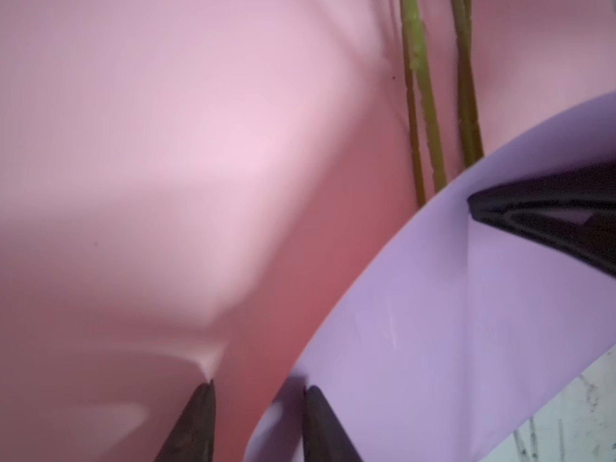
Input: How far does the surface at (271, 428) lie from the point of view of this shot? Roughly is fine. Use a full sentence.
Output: The range from the camera to the surface at (271, 428) is 10 centimetres.
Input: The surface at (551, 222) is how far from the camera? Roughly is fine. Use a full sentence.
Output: In camera coordinates, the surface at (551, 222) has a depth of 14 centimetres.
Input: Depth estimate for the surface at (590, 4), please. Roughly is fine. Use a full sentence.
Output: The depth of the surface at (590, 4) is 29 centimetres.
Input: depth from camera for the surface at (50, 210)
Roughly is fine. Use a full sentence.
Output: Along the camera's viewing axis, the surface at (50, 210) is 7 centimetres out.
